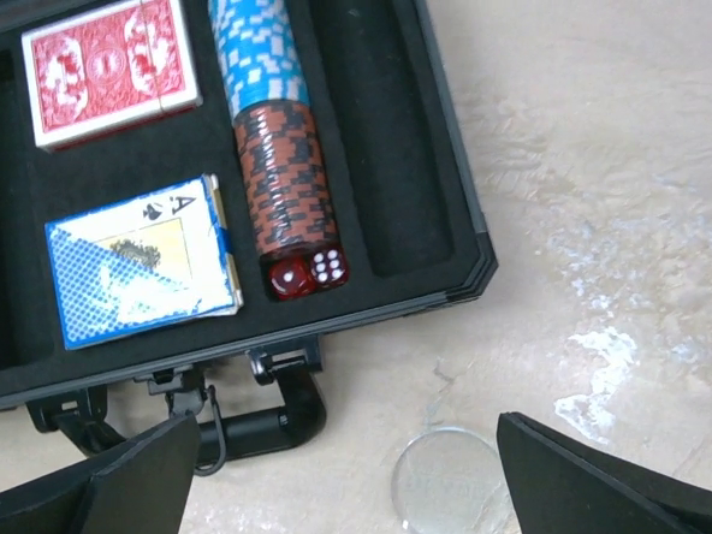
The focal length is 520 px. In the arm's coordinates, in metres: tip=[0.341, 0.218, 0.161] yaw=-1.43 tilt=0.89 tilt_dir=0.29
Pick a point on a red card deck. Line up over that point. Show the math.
Red card deck: pixel (110, 70)
Where the gripper would land: (395, 395)
Error right in the image: about -0.138 m
Error up in the image: about 0.166 m
Image right, in the arm's axes = (cos(yaw), sin(yaw)) = (cos(-1.43), sin(-1.43)) = (0.140, -0.990)
Image up, in the arm's axes = (-sin(yaw), cos(yaw)) = (0.990, 0.140)
Move = error right * image right + error up * image up = -0.138 * (0.140, -0.990) + 0.166 * (0.990, 0.140) = (0.145, 0.160) m
New position = tip + move = (0.341, 0.218) + (0.145, 0.160) = (0.486, 0.378) m
Distance to move = sqrt(0.145^2 + 0.160^2) = 0.216 m
Lined up already (within 0.02 m)? 0.216 >= 0.02, so no
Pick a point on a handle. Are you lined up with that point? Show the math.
Handle: pixel (259, 421)
Where the gripper would land: (395, 395)
Error right in the image: about -0.070 m
Error up in the image: about -0.013 m
Image right, in the arm's axes = (cos(yaw), sin(yaw)) = (cos(-1.43), sin(-1.43)) = (0.140, -0.990)
Image up, in the arm's axes = (-sin(yaw), cos(yaw)) = (0.990, 0.140)
Move = error right * image right + error up * image up = -0.070 * (0.140, -0.990) + (-0.013) * (0.990, 0.140) = (-0.023, 0.067) m
New position = tip + move = (0.341, 0.218) + (-0.023, 0.067) = (0.318, 0.285) m
Distance to move = sqrt((-0.023)^2 + 0.067^2) = 0.071 m
Lined up (within 0.02 m)? 0.071 >= 0.02, so no
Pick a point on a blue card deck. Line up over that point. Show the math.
Blue card deck: pixel (138, 263)
Where the gripper would land: (395, 395)
Error right in the image: about -0.116 m
Error up in the image: about 0.064 m
Image right, in the arm's axes = (cos(yaw), sin(yaw)) = (cos(-1.43), sin(-1.43)) = (0.140, -0.990)
Image up, in the arm's axes = (-sin(yaw), cos(yaw)) = (0.990, 0.140)
Move = error right * image right + error up * image up = -0.116 * (0.140, -0.990) + 0.064 * (0.990, 0.140) = (0.047, 0.124) m
New position = tip + move = (0.341, 0.218) + (0.047, 0.124) = (0.388, 0.342) m
Distance to move = sqrt(0.047^2 + 0.124^2) = 0.133 m
Lined up already (within 0.02 m)? 0.133 >= 0.02, so no
